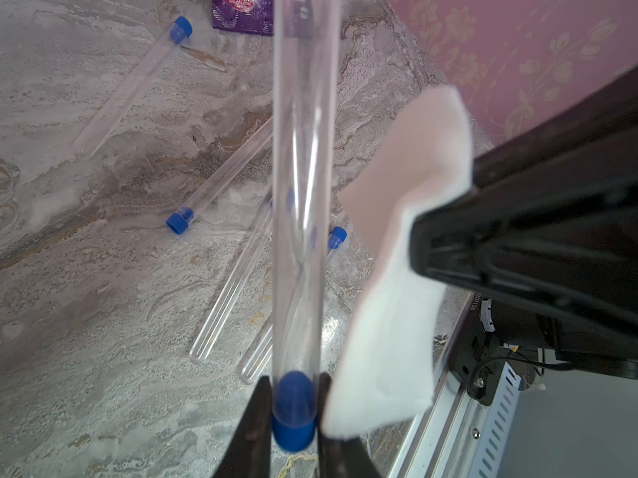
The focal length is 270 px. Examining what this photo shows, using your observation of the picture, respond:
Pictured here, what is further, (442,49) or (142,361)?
(442,49)

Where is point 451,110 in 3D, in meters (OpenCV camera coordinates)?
(0.023, -0.021, 0.049)

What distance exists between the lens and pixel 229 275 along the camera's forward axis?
0.232 m

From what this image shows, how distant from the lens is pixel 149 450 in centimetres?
18.3

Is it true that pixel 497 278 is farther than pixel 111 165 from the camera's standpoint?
No

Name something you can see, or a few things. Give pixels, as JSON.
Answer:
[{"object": "wipe", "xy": [392, 331]}]

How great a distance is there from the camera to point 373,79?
369mm

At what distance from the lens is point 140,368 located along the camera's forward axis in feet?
0.621

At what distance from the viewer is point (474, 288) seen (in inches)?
2.62

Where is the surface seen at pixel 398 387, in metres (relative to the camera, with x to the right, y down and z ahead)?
(0.020, 0.035, 0.070)

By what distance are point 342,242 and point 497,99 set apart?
43.2 cm

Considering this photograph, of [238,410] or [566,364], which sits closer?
[238,410]

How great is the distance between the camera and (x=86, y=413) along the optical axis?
0.559 ft

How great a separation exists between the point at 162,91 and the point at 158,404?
0.816 ft

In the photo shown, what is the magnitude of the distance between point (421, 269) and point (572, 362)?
1.053 ft

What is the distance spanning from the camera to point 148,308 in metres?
0.199

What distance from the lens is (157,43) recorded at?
24.1cm

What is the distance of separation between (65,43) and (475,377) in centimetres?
51.2
